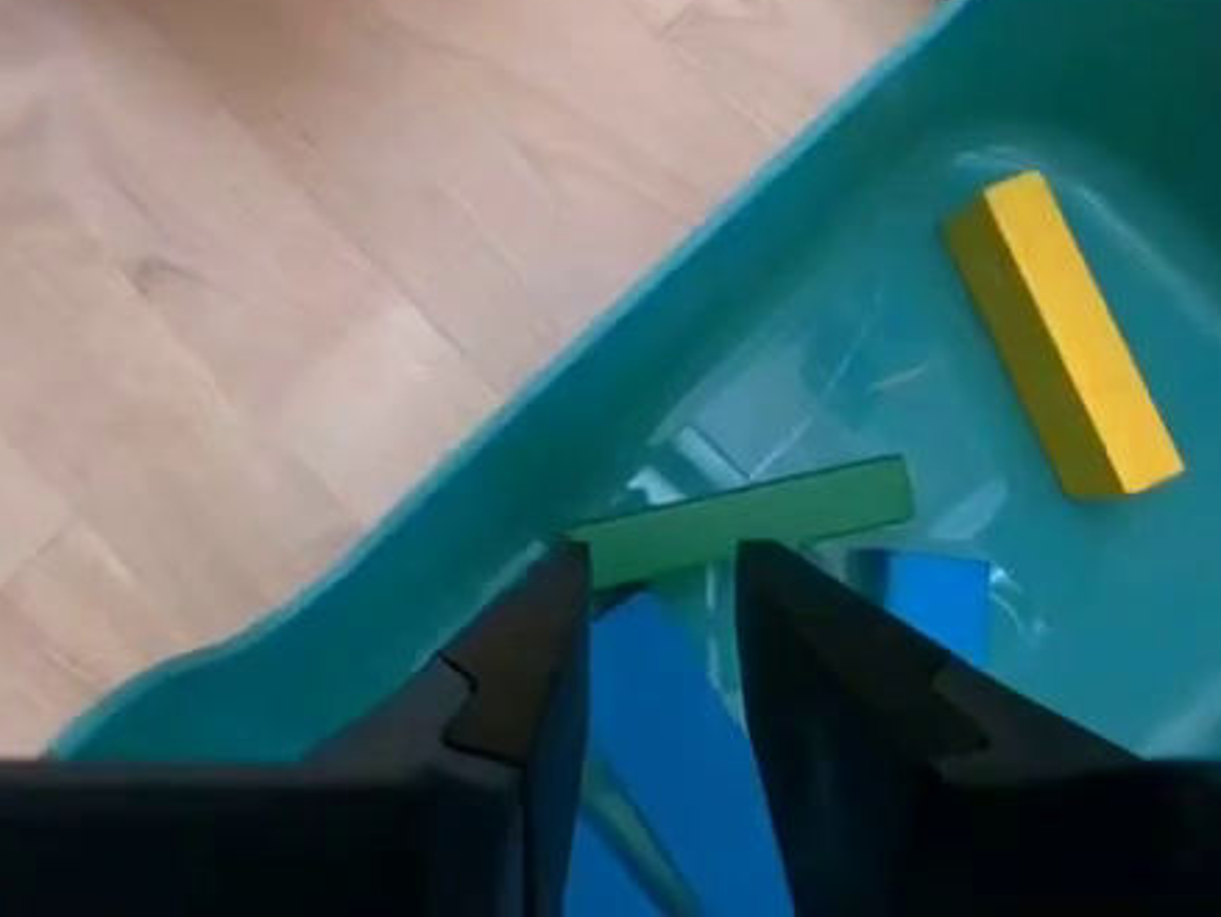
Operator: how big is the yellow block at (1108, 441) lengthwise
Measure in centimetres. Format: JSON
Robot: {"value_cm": 7.4}
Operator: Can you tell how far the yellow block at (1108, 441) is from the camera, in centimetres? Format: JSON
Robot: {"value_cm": 19.9}
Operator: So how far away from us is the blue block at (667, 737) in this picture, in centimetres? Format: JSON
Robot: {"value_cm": 20.1}
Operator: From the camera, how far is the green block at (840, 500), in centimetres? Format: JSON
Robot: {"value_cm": 19.9}
